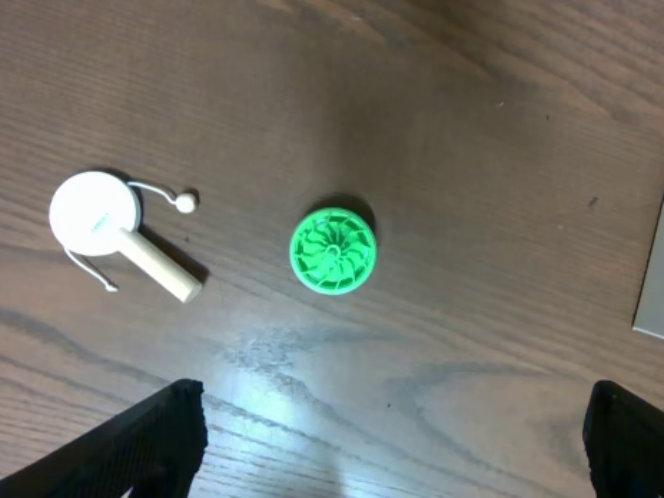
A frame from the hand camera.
Is the wooden handle lost if only the left half of the frame is kept?
no
On the horizontal interval spanning the centers of the wooden handle and the green round toy, which end, right or left, is the wooden handle at?
left
